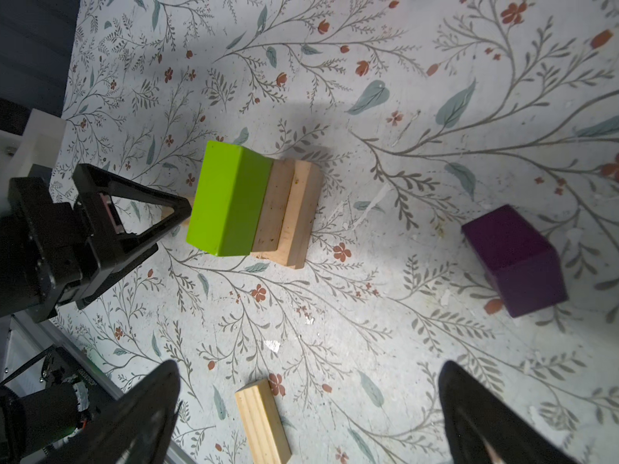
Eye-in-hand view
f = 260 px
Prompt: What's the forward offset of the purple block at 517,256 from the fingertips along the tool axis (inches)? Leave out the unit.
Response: 1.9

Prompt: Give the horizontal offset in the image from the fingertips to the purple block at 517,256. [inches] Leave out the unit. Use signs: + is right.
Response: 4.2

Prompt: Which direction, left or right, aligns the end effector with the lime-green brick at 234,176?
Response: left

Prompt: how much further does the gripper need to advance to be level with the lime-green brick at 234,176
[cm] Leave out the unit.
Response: 8.0

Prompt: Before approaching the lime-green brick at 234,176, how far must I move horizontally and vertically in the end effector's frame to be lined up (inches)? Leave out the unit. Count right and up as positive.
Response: (-1.6, 1.8)

